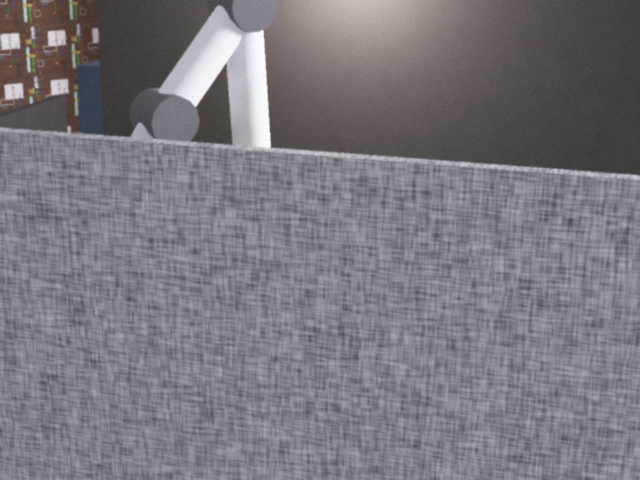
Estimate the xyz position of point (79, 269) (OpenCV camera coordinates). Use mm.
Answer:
(-289, 35, 1284)

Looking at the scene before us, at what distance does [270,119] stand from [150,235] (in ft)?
3.477

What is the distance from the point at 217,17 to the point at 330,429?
66.3 centimetres

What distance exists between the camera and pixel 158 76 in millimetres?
2312

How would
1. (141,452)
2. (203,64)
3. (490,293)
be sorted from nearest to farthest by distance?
(490,293), (141,452), (203,64)

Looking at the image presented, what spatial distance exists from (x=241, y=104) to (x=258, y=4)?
154 millimetres

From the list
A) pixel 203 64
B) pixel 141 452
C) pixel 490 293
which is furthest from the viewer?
pixel 203 64

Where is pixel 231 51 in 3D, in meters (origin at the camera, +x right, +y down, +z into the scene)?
(-0.132, -0.282, 1.598)

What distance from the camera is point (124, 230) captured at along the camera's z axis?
125.2 centimetres

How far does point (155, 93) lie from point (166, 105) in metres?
0.046

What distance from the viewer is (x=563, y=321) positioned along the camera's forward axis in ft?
3.742

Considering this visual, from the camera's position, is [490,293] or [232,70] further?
[232,70]

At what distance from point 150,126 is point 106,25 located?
33.85 inches

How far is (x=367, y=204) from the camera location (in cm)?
116.2

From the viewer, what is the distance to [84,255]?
4.189 ft

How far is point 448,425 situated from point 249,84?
2.168 feet

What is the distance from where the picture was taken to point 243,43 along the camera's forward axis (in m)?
1.607

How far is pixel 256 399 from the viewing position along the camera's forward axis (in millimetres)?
1269

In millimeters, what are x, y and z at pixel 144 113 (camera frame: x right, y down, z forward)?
(-254, -183, 1550)

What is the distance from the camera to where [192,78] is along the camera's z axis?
1564 millimetres

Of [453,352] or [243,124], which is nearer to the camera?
[453,352]

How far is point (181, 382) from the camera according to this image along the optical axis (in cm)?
129.1
